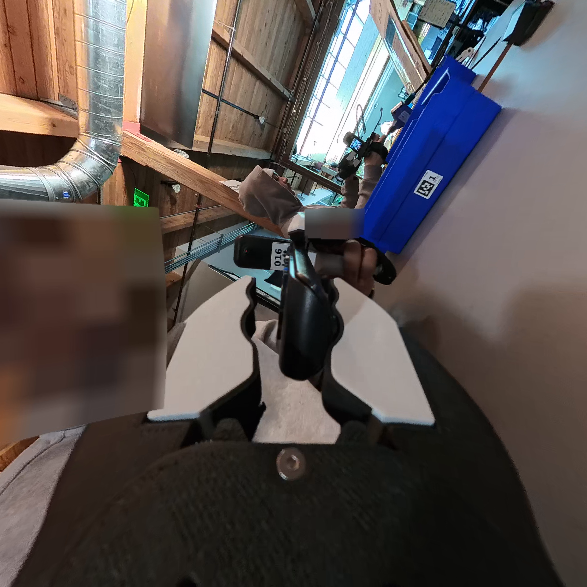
Question: What is the Euclidean distance between the silver duct at <98, 95> and the black remote at <304, 330>?
Answer: They're about 2.429 meters apart.

Question: How far does the camera sit from the black remote at <304, 330>?
Answer: Close to 0.102 meters.

Question: i need the depth for the blue bin at <429, 152>
Answer: It's roughly 0.416 meters from the lens.

Question: Measure the straight-line distance from the blue bin at <429, 152> to the point at <321, 37>.
Answer: ~6.464 meters

Question: depth of the silver duct at <98, 95>
Answer: Approximately 1.648 meters.

Question: Please tell me the depth of the pale table at <508, 254> as seen from the camera.
Answer: 0.203 meters.

Question: Find the distance between the pale table at <508, 254> and the point at <45, 20>.
Answer: approx 3.194 meters

